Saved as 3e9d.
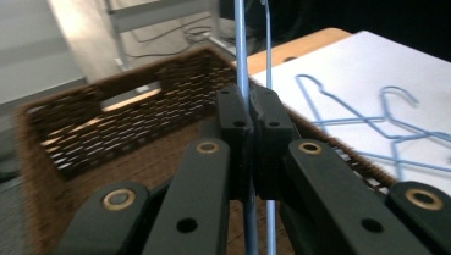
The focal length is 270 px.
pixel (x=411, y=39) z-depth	1.13 metres
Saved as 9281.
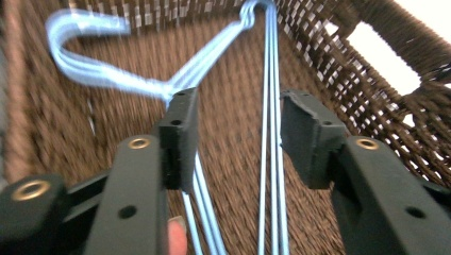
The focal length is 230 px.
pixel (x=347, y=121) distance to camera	0.25 metres
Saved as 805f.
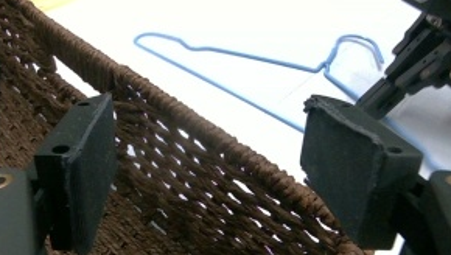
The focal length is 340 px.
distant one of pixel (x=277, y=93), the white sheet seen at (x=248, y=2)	the white sheet seen at (x=248, y=2)
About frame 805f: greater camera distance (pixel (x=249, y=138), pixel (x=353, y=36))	pixel (x=353, y=36)
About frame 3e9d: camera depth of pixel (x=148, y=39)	2.16 metres
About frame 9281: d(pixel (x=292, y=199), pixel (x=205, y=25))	0.23 metres
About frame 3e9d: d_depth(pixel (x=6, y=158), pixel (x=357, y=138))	0.84 metres
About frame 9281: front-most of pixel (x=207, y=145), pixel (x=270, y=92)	pixel (x=207, y=145)
